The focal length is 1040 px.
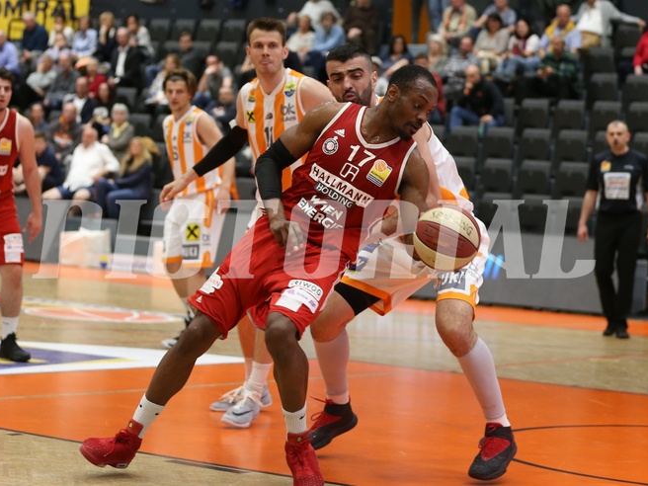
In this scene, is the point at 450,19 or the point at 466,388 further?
the point at 450,19

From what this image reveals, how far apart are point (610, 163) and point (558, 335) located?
6.22 ft

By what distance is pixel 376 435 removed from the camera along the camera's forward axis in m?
5.69

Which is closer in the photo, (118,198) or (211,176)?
(211,176)

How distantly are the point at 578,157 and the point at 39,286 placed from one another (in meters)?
7.52

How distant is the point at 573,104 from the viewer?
15.3 meters

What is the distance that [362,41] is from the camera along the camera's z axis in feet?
57.4

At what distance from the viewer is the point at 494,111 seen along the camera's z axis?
15.8 meters

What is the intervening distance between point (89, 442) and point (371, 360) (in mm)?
4416

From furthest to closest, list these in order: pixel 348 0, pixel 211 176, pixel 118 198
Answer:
pixel 348 0 → pixel 118 198 → pixel 211 176

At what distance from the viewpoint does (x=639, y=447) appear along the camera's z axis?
5515 millimetres

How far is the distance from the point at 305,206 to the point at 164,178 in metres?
12.9

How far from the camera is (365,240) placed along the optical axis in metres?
5.07

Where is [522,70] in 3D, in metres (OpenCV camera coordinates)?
(3.11, -2.71, 16.41)

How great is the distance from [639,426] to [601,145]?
8844mm

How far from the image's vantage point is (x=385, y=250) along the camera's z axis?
5401 mm

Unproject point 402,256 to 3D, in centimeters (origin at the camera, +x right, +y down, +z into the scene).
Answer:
(41, 7, 539)

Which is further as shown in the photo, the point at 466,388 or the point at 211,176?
the point at 211,176

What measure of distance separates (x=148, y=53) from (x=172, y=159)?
11850 millimetres

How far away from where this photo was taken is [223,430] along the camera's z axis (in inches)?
222

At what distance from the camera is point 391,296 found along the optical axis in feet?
18.1

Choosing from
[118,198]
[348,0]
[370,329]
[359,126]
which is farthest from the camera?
[348,0]

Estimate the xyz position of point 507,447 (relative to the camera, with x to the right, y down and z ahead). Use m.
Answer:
(0.85, 0.95, 4.87)
